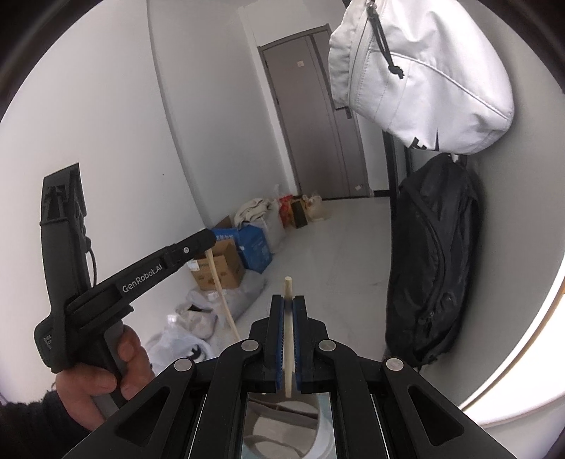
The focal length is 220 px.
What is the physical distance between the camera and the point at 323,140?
214.6cm

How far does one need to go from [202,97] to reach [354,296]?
169.2 centimetres

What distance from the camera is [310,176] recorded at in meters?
2.450

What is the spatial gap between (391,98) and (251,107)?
6.842 ft

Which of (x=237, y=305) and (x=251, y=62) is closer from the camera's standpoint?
(x=237, y=305)

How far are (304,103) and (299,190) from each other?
1.054m

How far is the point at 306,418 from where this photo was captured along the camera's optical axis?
0.603 feet

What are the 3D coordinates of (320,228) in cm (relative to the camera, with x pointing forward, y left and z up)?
(187.2, -26.7, 13.9)

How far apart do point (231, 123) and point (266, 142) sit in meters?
0.559

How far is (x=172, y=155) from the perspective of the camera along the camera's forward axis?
3.554 ft

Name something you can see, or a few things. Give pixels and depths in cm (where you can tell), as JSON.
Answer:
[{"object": "round holder", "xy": [323, 423], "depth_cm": 17.7}, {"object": "pale chopstick", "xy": [289, 339]}]

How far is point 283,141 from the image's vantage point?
2278mm

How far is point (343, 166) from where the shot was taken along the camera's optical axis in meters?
2.233

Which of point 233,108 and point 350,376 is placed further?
point 233,108

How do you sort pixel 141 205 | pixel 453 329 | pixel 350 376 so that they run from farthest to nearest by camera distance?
pixel 141 205, pixel 453 329, pixel 350 376

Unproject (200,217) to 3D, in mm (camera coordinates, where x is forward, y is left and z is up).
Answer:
(1322, 575, 177)

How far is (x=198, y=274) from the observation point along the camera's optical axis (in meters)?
1.165

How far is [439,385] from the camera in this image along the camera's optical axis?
0.363 metres
